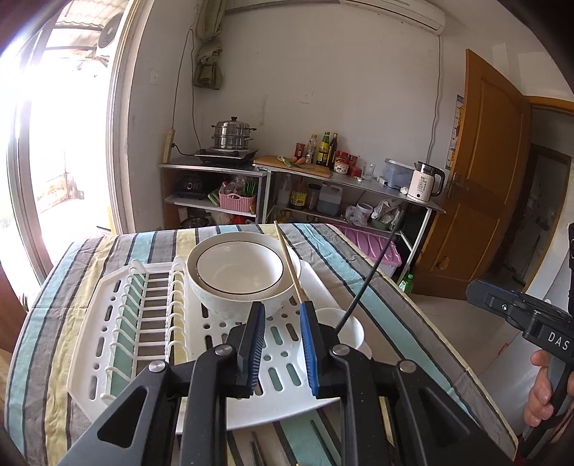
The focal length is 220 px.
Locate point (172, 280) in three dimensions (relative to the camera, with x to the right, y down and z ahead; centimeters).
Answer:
(-17.8, 4.7, 31.6)

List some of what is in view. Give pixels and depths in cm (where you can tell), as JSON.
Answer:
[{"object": "white bowl", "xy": [236, 272], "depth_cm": 31.4}, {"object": "striped tablecloth", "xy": [358, 258], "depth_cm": 49.6}, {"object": "wooden chopstick", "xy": [289, 265]}, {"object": "white utensil cup", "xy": [344, 329], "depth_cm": 24.1}, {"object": "black chopstick", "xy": [365, 283]}, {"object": "white dish rack", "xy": [143, 322], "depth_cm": 25.4}]

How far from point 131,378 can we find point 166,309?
0.406ft

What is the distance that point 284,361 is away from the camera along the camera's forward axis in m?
0.248

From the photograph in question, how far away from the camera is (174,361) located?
0.704 ft

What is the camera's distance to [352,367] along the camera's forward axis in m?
0.067

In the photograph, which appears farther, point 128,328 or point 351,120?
point 351,120

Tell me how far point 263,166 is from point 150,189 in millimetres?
754

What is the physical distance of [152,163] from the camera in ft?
3.712

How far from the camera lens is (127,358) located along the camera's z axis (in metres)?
0.194

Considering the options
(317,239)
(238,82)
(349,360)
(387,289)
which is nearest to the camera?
(349,360)

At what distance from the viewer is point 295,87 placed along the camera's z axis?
128.3 cm

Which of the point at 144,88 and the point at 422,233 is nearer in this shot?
the point at 144,88

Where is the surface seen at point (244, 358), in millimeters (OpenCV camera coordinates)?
(-15, 41, 75)

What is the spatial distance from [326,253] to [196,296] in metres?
0.299

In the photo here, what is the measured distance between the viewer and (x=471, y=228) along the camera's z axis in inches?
46.69

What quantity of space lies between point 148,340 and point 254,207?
1.152m

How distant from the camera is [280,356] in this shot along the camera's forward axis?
0.833ft
